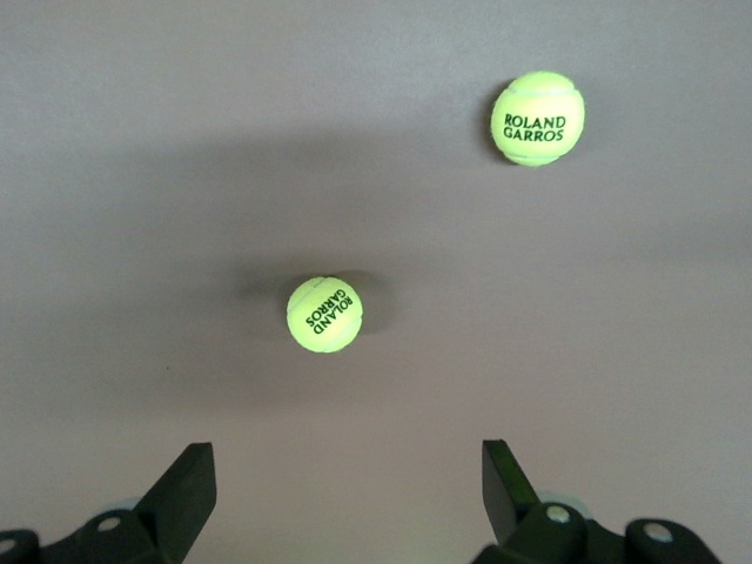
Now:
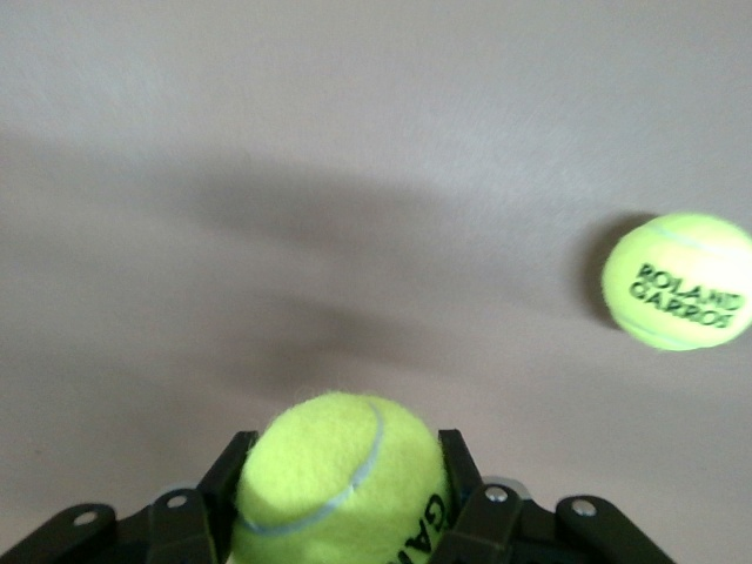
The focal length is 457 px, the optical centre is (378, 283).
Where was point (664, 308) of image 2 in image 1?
[524, 138]
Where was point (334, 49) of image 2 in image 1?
[273, 32]
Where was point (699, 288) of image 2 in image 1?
[538, 119]
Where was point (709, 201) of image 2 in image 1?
[550, 58]
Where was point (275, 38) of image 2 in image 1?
[231, 36]
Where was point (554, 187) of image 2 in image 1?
[446, 80]
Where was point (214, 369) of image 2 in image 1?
[264, 274]
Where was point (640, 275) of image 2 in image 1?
[506, 122]
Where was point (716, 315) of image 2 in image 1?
[553, 133]
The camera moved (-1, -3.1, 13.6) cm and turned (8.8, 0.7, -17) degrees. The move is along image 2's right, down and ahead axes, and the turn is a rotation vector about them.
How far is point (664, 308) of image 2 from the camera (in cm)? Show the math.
Match in image 1: (524, 138)
Lens distortion: small
Corrected for the turn = (524, 138) rotated by (-8.8, -0.7, 17) degrees = (539, 258)
Shift in x = 539 - 664 = -125 px
Pixels from centre = 539 - 378 = 161 px
Depth = (focal length · move right - pixels from centre · move ahead) / shift = (457 · (-1) - 161 · 13.6) / (-125) = (-457 - 2189.6) / (-125) = -2646.6 / (-125) = 21.2 cm
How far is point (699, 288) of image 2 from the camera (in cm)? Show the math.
Match in image 1: (538, 119)
Lens distortion: small
Corrected for the turn = (538, 119) rotated by (-8.8, -0.7, 17) degrees = (556, 244)
Shift in x = 556 - 699 = -143 px
Pixels from centre = 556 - 378 = 178 px
Depth = (focal length · move right - pixels from centre · move ahead) / shift = (457 · (-1) - 178 · 13.6) / (-143) = (-457 - 2420.8) / (-143) = -2877.8 / (-143) = 20.1 cm
